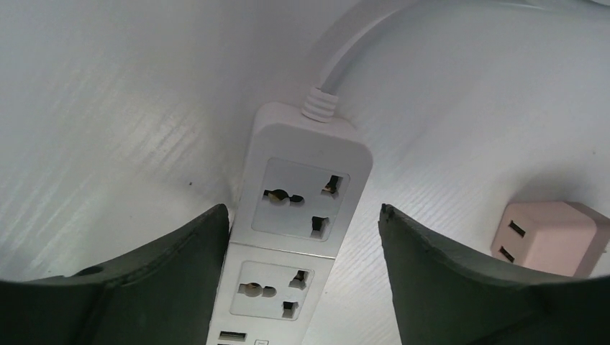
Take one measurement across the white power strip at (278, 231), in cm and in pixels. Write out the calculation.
True span ≈ 4.6 cm
Edge pixels: (234, 221), (339, 245)
Apparent span = √((339 − 234)² + (245 − 221)²) = 108 px
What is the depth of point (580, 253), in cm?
16.6
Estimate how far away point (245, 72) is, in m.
0.132
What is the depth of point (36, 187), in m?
0.142
